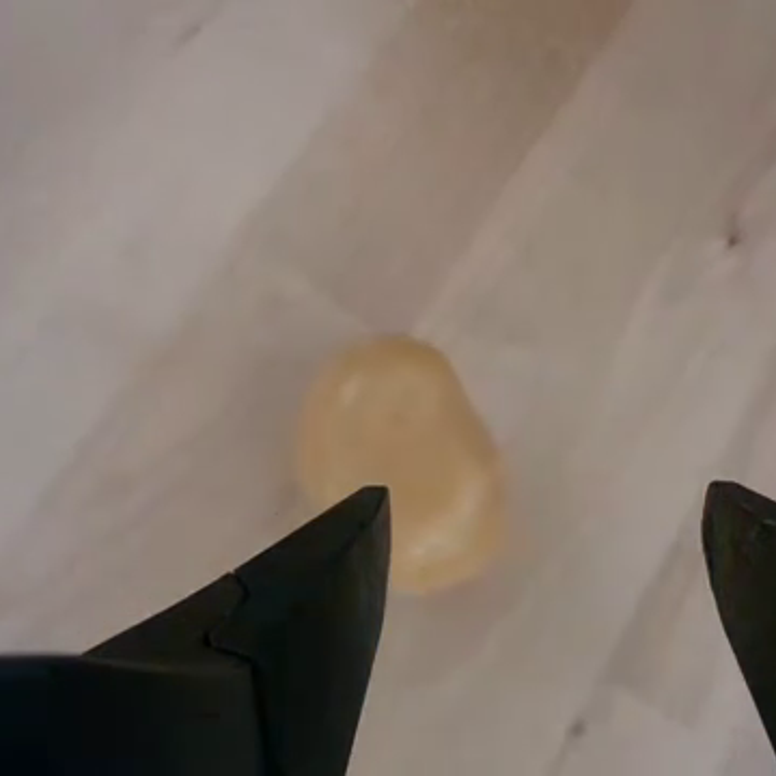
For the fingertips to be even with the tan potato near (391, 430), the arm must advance 33 millimetres.
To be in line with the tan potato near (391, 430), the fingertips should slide 26 millimetres to the left.
